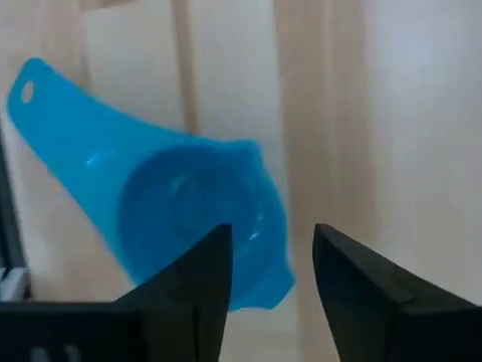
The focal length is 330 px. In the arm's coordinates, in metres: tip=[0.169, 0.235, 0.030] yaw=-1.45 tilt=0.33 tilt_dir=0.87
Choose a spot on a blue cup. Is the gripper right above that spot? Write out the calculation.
Blue cup: at (161, 182)
Spot straight below the gripper: (279, 230)
Offset right in the image: about -0.044 m
Offset up in the image: about 0.016 m
Image right, in the arm's axes = (cos(yaw), sin(yaw)) = (cos(-1.45), sin(-1.45)) = (0.121, -0.993)
Image up, in the arm's axes = (-sin(yaw), cos(yaw)) = (0.993, 0.121)
Move = offset right * image right + offset up * image up = -0.044 * (0.121, -0.993) + 0.016 * (0.993, 0.121) = (0.011, 0.046) m
Goal = tip + move = (0.169, 0.235) + (0.011, 0.046) = (0.180, 0.281) m
Distance to move = sqrt(0.011^2 + 0.046^2) = 0.047 m
Lined up (within 0.02 m)? 0.047 >= 0.02, so no
